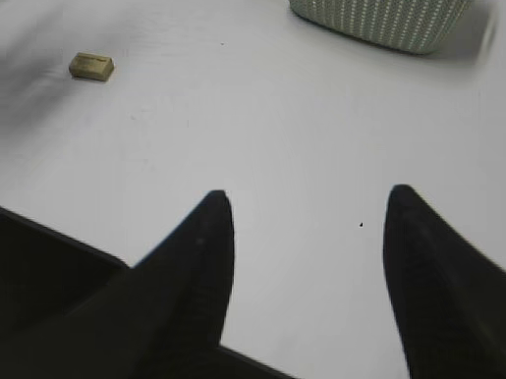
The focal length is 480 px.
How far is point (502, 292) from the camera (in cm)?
7.5
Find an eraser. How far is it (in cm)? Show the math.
Pixel: (91, 66)
Endpoints: (90, 79), (93, 54)
Apparent size = sqrt((93 - 90)**2 + (79 - 54)**2) = 25 px
Physical size ~ 2.4 cm
Distance from the camera = focal length * physical size / apparent size = 480 * 2.4 / 25 = 46.1 cm
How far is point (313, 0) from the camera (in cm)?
48.4
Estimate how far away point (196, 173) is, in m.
0.390
